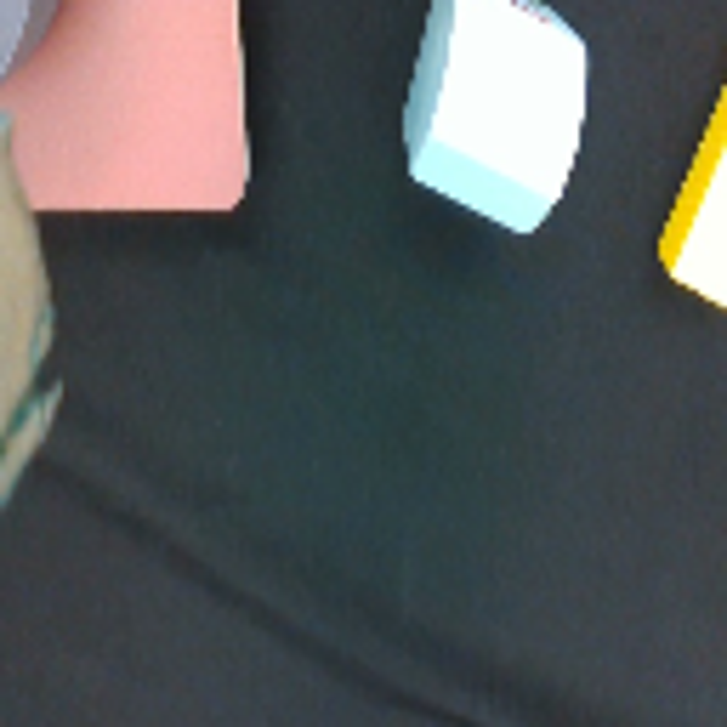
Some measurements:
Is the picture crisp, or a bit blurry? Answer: A bit blurry
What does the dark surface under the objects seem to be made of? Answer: Fabric, it seems
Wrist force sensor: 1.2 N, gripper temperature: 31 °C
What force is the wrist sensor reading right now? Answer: 1.2 N
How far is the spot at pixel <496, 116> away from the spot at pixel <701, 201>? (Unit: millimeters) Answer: approx. 120 mm
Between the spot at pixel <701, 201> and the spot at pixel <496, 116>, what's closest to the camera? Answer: the spot at pixel <496, 116>
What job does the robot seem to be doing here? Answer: It may be picking up or sorting objects laid out on a dark surface.
